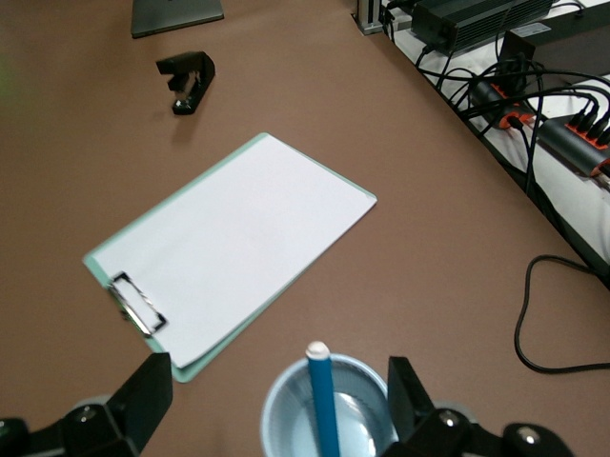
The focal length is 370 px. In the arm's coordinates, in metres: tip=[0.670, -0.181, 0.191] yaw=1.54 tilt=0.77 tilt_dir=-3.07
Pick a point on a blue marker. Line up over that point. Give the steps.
Blue marker: at (323, 401)
Going straight down, the gripper lands at: (314, 426)
Offset right in the picture ≈ 0.013 m
Offset up in the picture ≈ 0.004 m
Picture right, in the arm's axes = (cos(yaw), sin(yaw)) = (cos(1.54), sin(1.54)) = (0.031, 1.000)
Picture up, in the arm's axes = (-sin(yaw), cos(yaw)) = (-1.000, 0.031)
Move = offset right * picture right + offset up * picture up = 0.013 * (0.031, 1.000) + 0.004 * (-1.000, 0.031) = (-0.004, 0.013) m
New position = tip + move = (0.670, -0.181) + (-0.004, 0.013) = (0.666, -0.168) m
Distance to move = sqrt((-0.004)^2 + 0.013^2) = 0.014 m
Lined up to begin with (within 0.02 m)? 0.014 < 0.02, so yes
